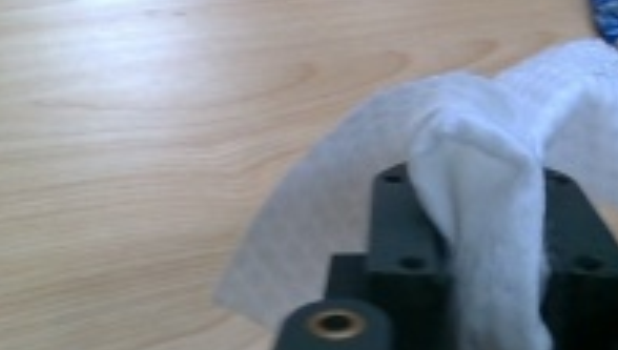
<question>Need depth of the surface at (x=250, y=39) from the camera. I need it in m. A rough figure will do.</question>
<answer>roughly 0.28 m</answer>
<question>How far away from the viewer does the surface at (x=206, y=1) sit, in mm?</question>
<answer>roughly 291 mm</answer>
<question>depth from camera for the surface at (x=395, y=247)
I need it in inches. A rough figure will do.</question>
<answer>roughly 3 in</answer>
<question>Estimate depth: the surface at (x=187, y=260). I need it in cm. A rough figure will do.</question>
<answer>roughly 20 cm</answer>
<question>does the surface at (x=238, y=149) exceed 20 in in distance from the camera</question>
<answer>no</answer>
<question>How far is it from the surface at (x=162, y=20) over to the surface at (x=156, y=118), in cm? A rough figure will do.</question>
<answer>roughly 6 cm</answer>
